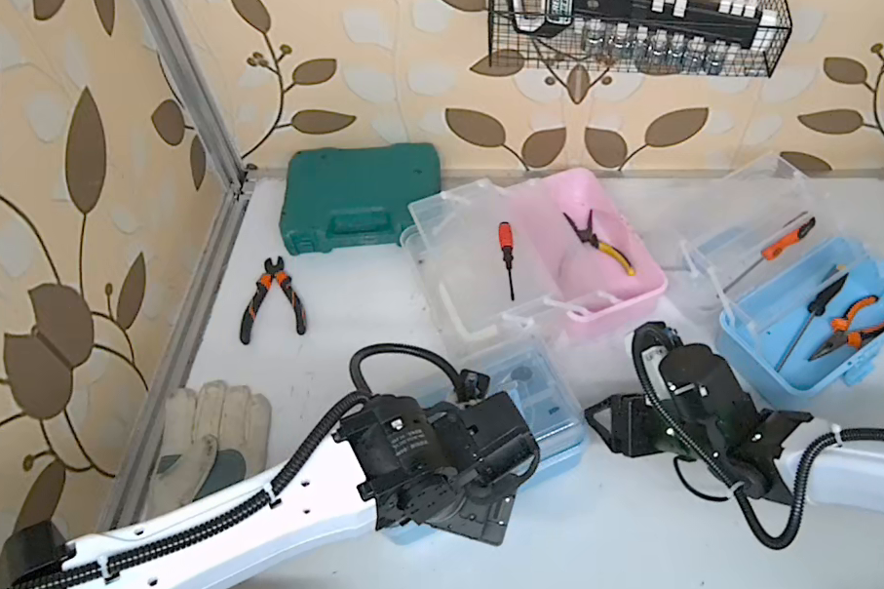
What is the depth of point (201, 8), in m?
1.026
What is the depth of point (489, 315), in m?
0.902
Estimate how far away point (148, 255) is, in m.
1.012
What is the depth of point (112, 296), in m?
0.930
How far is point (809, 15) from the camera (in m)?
1.026
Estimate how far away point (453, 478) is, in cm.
51.6
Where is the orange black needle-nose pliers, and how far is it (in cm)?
(839, 332), 101.3 cm
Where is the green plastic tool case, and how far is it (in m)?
(333, 195), 1.144 m
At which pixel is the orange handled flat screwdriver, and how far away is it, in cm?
(787, 241), 100.4 cm
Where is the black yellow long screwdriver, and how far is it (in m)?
(817, 307), 1.041 m
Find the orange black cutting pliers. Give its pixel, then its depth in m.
(275, 272), 1.085 m
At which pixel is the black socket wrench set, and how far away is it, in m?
(629, 23), 0.882 m
